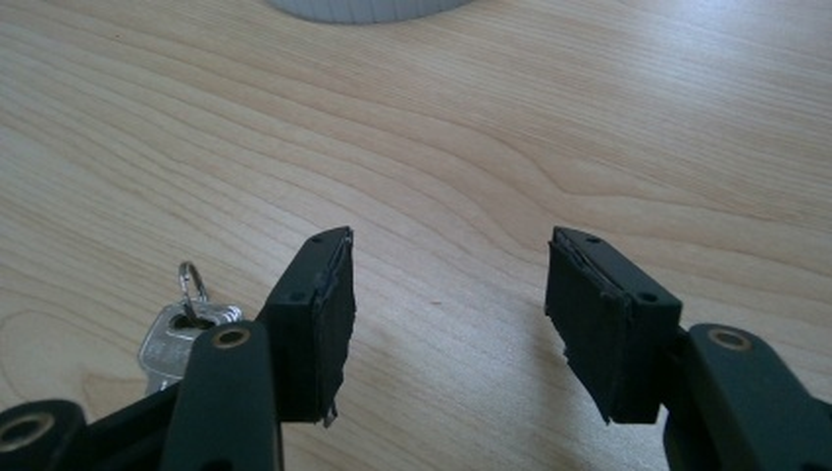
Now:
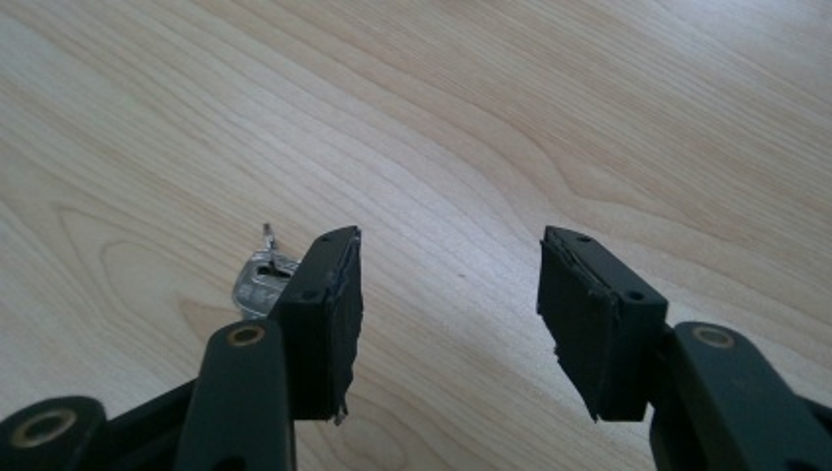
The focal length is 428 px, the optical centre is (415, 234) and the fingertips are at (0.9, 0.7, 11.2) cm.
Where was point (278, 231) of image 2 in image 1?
[209, 277]
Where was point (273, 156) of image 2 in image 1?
[212, 197]
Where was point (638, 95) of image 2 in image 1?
[619, 84]
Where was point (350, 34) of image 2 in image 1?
[297, 72]
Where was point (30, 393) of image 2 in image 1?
out of view
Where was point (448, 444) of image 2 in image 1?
out of view
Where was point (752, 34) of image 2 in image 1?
[738, 15]
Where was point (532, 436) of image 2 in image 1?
out of view
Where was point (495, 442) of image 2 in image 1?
out of view
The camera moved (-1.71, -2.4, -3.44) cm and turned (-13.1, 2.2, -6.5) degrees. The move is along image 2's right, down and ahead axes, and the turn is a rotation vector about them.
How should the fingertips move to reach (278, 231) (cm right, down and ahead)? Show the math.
Same point in image 1: (209, 277)
Lens distortion: small
Corrected for the turn = (209, 277) rotated by (13.1, -2.2, 6.5) degrees = (188, 153)
Shift in x = 188 - 278 = -90 px
Pixels from centre = 188 - 415 = -227 px
Depth = (focal length * move right - pixels from centre * move ahead) / shift = (428 * (-1.71) - (-227) * (-3.44)) / (-90) = (-731.88 - 780.88) / (-90) = -1512.76 / (-90) = 16.8 cm
Right of the camera = (x - centre x) * depth / focal length = (278 - 415) * 16.8 / 428 = -5.4 cm
Down from the camera = (y - centre y) * depth / focal length = (231 - 234) * 16.8 / 428 = -0.1 cm
From the fingertips = (right, down, depth) - fingertips = (-5.4, -0.1, 16.8) - (0.9, 0.7, 11.2) = (-6.3, -0.8, 5.6) cm
Between the fingers? no
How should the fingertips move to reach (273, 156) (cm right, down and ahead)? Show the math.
Same point in image 1: (212, 197)
Lens distortion: small
Corrected for the turn = (212, 197) rotated by (13.1, -2.2, 6.5) degrees = (191, 67)
Shift in y = 67 - 156 = -89 px
Pixels from centre = 67 - 234 = -167 px
Depth = (focal length * move down - pixels from centre * move ahead) / shift = (428 * (-2.4) - (-167) * (-3.44)) / (-89) = (-1027.2 - 574.48) / (-89) = -1601.68 / (-89) = 18.0 cm
Right of the camera = (x - centre x) * depth / focal length = (273 - 415) * 18.0 / 428 = -6.0 cm
Down from the camera = (y - centre y) * depth / focal length = (156 - 234) * 18.0 / 428 = -3.3 cm
From the fingertips = (right, down, depth) - fingertips = (-6.0, -3.3, 18.0) - (0.9, 0.7, 11.2) = (-6.9, -4.0, 6.8) cm
Between the fingers? no
